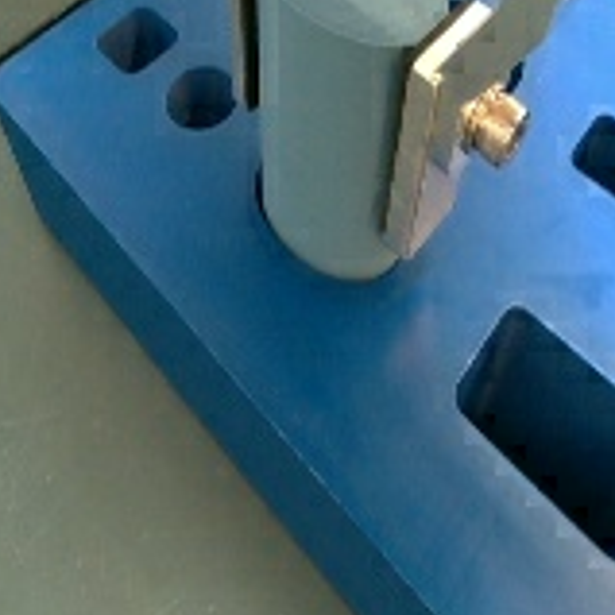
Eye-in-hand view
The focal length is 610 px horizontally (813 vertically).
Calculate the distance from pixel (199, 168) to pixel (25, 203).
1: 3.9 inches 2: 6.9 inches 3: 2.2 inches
1
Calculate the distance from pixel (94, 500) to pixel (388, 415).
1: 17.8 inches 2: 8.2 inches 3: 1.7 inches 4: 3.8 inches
4
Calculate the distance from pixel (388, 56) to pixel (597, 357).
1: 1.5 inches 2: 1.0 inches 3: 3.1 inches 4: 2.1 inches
3
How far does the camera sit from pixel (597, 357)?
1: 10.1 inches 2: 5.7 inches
2
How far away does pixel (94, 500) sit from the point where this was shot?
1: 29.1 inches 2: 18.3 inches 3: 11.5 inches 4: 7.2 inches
4
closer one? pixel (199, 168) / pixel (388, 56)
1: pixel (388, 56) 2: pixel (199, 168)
1
